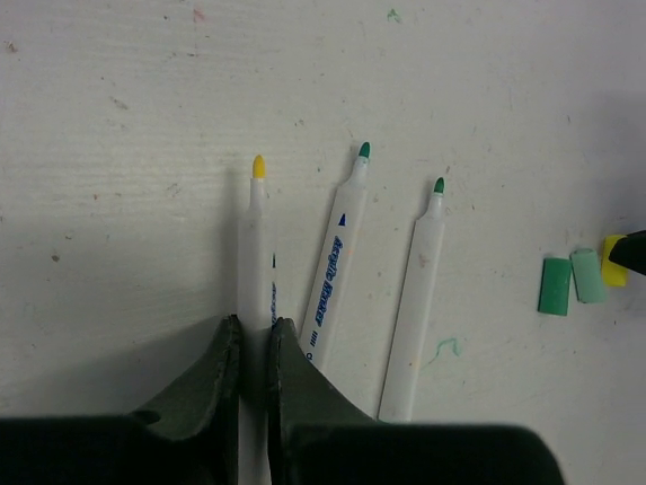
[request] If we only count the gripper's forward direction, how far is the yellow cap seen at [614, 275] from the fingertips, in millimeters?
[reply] 81 millimeters.
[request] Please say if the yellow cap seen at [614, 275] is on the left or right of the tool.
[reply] Right.
